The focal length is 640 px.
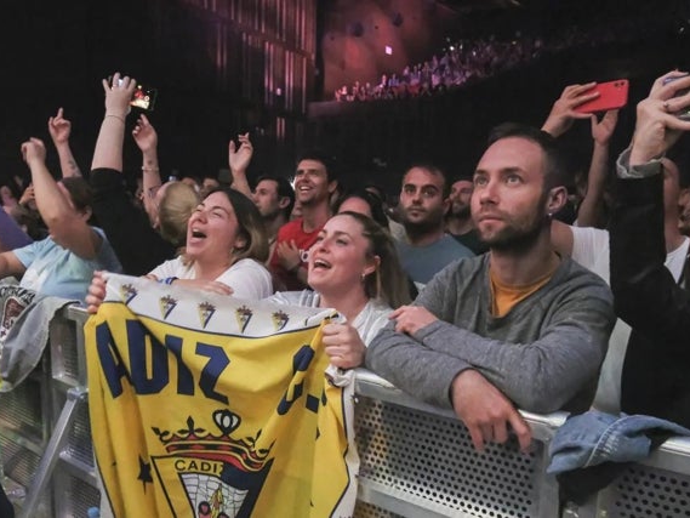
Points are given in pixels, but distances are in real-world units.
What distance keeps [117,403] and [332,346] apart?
2.46 feet

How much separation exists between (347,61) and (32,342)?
47.6 ft

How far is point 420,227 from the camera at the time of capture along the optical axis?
3240 millimetres

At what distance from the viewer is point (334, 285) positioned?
2238 millimetres

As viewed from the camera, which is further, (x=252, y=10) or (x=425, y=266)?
(x=252, y=10)

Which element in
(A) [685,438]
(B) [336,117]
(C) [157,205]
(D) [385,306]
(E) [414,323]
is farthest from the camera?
(B) [336,117]

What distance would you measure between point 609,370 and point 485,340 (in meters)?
0.80

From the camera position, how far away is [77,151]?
1014 cm

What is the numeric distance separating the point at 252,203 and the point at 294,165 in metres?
11.4

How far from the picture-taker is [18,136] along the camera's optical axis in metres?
9.29

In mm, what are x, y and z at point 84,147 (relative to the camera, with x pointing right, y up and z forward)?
(-4182, 1789, 10215)

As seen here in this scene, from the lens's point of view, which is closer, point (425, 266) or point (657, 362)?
point (657, 362)

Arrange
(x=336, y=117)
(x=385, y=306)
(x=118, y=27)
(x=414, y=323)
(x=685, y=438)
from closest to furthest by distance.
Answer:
(x=685, y=438), (x=414, y=323), (x=385, y=306), (x=118, y=27), (x=336, y=117)

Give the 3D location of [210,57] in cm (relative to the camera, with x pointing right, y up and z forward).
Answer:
(-272, 407, 1293)

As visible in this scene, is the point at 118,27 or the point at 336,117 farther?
the point at 336,117

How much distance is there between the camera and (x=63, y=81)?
973cm

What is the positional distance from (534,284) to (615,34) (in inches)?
302

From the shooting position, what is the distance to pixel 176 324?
1.91 meters

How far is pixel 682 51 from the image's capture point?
7.29 metres

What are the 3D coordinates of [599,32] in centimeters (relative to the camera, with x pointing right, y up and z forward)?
(339, 302, 864)

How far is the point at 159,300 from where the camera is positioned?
6.41ft

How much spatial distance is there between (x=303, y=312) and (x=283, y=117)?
43.6ft

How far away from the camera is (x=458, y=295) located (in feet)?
5.71
